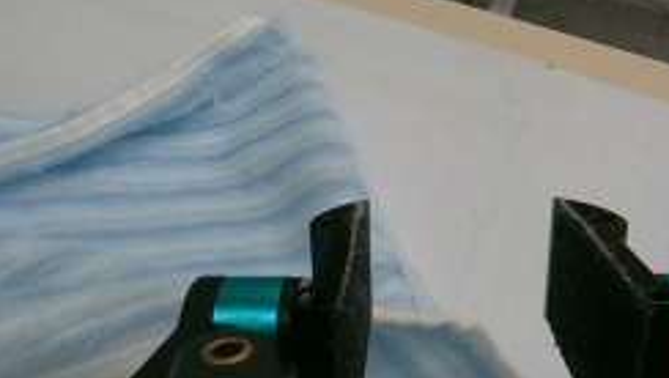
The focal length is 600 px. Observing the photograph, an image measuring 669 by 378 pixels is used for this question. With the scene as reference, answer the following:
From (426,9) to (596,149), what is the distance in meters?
0.160

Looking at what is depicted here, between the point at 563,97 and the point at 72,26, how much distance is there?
24.8cm

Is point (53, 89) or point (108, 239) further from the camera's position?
point (53, 89)

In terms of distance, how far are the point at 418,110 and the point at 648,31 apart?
162.9 cm

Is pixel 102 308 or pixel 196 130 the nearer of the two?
pixel 102 308

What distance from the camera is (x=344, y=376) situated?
7.7cm

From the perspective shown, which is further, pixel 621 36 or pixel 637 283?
pixel 621 36

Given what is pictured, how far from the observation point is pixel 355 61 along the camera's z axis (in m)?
0.303

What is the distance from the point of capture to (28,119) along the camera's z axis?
0.862 feet

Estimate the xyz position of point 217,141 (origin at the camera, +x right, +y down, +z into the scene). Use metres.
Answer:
(-0.046, -0.019, 0.250)

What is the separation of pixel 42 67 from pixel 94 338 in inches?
6.44

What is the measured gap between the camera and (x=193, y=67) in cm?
26.2

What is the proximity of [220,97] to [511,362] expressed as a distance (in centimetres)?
16.2

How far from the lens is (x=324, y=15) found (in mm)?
334

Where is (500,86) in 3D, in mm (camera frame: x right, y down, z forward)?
(82, -51, 291)

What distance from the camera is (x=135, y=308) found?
18.6 centimetres

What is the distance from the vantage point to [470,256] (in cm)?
21.4

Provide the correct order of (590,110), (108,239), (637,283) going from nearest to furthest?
(637,283)
(108,239)
(590,110)

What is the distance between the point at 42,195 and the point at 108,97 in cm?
6.3

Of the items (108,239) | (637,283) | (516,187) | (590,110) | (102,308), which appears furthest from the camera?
(590,110)

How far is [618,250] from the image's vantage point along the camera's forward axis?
0.268 feet

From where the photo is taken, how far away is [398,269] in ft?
0.678

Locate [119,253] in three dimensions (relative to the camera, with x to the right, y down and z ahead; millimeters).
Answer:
(-72, 22, 208)
